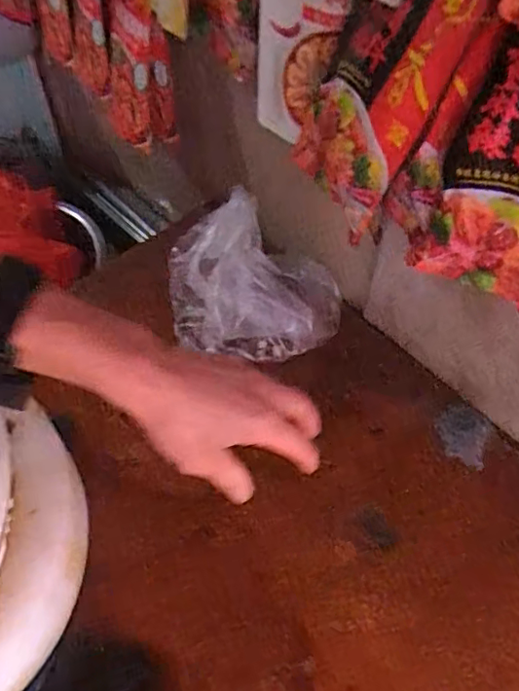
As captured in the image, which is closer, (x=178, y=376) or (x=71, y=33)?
(x=178, y=376)

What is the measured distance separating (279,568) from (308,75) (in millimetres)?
523

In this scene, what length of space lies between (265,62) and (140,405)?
0.431 m

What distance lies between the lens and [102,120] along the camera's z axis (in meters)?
1.051

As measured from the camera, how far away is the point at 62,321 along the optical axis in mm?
337

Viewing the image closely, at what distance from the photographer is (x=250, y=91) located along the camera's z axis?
2.167ft

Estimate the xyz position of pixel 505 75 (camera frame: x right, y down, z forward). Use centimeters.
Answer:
(18.3, -20.0, 41.9)

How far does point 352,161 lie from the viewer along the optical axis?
49.9cm

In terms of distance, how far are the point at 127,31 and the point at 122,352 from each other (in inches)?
25.39

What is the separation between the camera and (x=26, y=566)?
53.5 centimetres

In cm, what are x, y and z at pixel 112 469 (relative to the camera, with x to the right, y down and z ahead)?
(-17.5, 14.9, 67.7)

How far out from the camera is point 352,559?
61.6 cm

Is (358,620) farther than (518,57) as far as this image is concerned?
Yes

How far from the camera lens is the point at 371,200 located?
1.586ft

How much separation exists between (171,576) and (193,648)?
0.253 ft

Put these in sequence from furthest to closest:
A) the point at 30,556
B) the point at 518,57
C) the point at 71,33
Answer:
the point at 71,33 → the point at 30,556 → the point at 518,57

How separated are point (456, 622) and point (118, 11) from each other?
0.869 meters

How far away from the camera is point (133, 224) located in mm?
1215

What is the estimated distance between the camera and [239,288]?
667 millimetres

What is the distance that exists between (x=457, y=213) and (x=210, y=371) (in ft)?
0.850

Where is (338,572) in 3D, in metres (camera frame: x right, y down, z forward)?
(0.087, 0.250, 0.609)

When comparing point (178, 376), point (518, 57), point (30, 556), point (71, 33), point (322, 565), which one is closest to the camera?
point (178, 376)

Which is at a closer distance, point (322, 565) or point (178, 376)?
point (178, 376)
